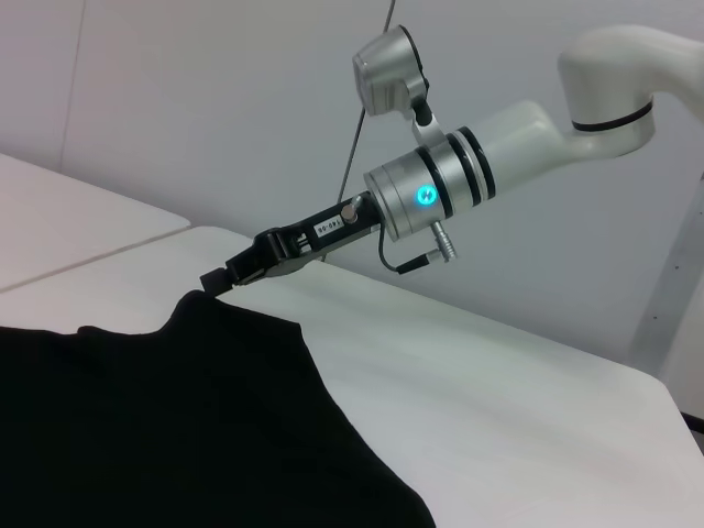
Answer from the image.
For this image, determine the depth of the shirt @ (x=165, y=418).
The shirt @ (x=165, y=418) is at a depth of 407 mm.

please estimate depth for the spot at (x=382, y=19)
Measured from the camera, the spot at (x=382, y=19) is 781 mm away.

From the camera's point of view, is the spot at (x=173, y=354) or the spot at (x=157, y=47) farther away?
Looking at the spot at (x=157, y=47) and the spot at (x=173, y=354), the one further back is the spot at (x=157, y=47).

Compare the depth of the spot at (x=52, y=50) and the spot at (x=37, y=510). Which is farther?
Of the two, the spot at (x=52, y=50) and the spot at (x=37, y=510), the farther is the spot at (x=52, y=50).

